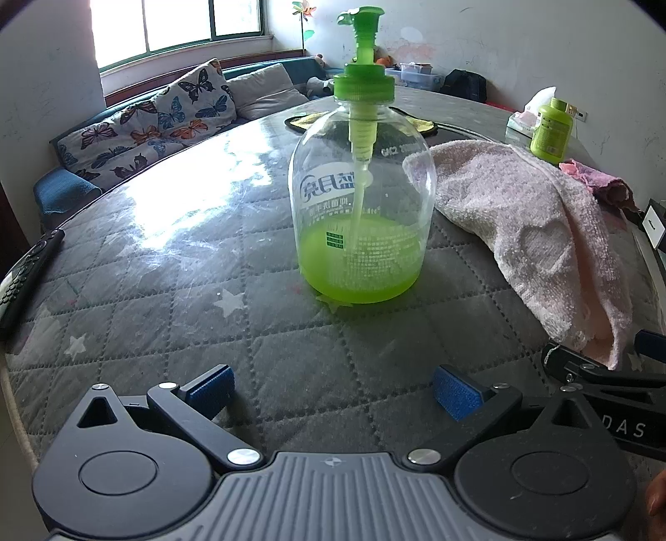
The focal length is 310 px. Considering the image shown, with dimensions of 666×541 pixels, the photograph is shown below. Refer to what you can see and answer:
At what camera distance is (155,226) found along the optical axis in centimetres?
26.7

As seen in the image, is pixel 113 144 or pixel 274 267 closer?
pixel 274 267

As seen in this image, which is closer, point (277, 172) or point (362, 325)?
point (362, 325)

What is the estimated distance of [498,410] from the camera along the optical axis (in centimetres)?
7.6

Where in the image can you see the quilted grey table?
(167, 299)

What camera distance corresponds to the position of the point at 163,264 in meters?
0.225

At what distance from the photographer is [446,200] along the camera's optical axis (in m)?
0.232

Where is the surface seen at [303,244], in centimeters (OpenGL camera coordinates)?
(-1.8, 2.7, -17.6)

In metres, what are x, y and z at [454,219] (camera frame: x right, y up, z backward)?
(0.096, 0.057, -0.231)

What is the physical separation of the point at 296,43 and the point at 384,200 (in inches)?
127.71

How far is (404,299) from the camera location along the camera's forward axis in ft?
0.646

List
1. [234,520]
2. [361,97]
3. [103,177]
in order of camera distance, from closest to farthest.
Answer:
[234,520]
[361,97]
[103,177]

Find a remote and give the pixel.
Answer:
(28, 271)

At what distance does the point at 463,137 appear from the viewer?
47.2 centimetres

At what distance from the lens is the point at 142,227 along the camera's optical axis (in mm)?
269

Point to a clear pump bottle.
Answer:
(360, 217)

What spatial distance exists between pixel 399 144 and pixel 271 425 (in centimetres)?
15.1

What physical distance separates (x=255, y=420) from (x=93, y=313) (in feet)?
0.532

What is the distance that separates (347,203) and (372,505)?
12.7 centimetres

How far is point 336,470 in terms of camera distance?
0.056m

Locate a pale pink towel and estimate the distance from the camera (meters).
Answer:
[540, 224], 0.158 meters
